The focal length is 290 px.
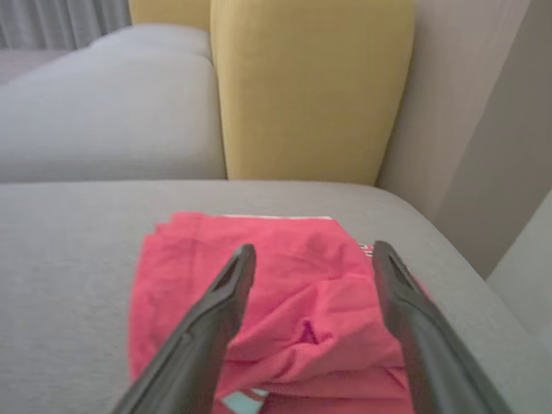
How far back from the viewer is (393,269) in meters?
0.090

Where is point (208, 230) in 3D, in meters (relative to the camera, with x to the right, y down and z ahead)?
(-0.045, 0.016, 0.200)

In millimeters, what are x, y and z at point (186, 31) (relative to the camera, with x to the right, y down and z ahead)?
(-616, -1220, 2167)

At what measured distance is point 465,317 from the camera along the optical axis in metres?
0.243

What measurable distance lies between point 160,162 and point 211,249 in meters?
0.428

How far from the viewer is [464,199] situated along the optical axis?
0.454 m

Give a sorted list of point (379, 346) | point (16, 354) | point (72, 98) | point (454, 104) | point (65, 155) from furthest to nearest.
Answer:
point (72, 98) → point (65, 155) → point (454, 104) → point (16, 354) → point (379, 346)

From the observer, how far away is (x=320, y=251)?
21.0 cm

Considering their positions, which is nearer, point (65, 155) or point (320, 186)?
point (320, 186)

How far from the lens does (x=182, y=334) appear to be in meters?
0.069

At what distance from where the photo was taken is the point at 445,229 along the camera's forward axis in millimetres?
490

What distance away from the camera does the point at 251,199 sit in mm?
393

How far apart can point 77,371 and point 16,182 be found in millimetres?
465

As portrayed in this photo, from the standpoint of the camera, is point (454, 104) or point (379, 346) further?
point (454, 104)

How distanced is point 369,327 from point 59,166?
0.574 m

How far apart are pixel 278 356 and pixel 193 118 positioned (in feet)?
2.178

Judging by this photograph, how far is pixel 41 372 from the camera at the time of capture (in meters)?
0.187

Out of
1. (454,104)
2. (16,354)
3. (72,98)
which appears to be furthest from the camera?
(72,98)

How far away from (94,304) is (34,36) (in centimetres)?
399.5

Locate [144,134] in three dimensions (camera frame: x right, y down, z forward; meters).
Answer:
(-0.250, -0.137, 0.596)

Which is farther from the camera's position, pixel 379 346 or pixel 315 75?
pixel 315 75

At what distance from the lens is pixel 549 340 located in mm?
462

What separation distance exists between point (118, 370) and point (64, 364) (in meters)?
0.034
